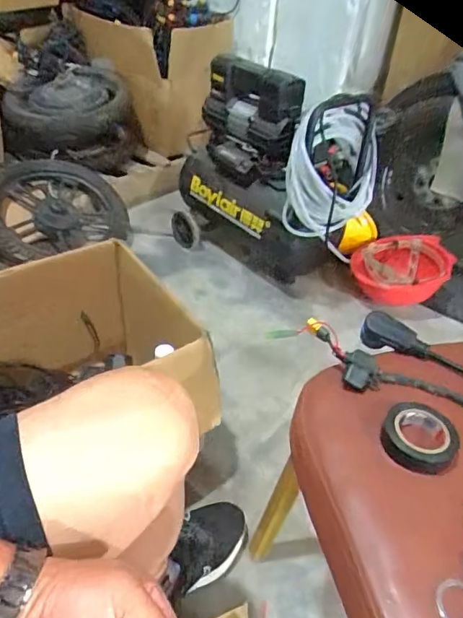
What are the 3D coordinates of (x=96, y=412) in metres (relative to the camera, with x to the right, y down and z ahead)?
(-0.103, 0.080, 0.374)

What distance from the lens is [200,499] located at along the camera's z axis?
0.835 metres

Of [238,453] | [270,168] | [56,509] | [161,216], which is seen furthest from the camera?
[161,216]

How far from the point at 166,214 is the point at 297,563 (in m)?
1.002

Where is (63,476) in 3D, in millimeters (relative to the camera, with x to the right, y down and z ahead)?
(-120, 120, 349)

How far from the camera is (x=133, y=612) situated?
29.3cm

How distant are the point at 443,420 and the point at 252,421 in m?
0.539

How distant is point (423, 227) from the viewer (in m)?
1.359

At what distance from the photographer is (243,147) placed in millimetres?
1193

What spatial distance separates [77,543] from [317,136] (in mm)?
931

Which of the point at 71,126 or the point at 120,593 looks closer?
the point at 120,593

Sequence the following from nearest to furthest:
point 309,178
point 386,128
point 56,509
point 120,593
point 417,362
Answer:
point 120,593 → point 56,509 → point 417,362 → point 309,178 → point 386,128

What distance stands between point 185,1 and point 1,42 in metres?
0.595

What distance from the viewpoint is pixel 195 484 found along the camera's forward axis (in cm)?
85.2

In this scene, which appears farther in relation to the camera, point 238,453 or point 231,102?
point 231,102

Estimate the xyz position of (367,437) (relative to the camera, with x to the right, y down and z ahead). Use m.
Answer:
(0.114, 0.108, 0.408)

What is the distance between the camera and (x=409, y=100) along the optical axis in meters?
1.312

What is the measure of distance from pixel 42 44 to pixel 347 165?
102.7 centimetres

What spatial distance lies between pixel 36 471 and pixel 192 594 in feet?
1.601

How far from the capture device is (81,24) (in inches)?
56.59

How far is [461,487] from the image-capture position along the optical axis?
1.230 ft

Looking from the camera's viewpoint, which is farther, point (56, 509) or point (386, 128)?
point (386, 128)

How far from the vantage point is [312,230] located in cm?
105.9
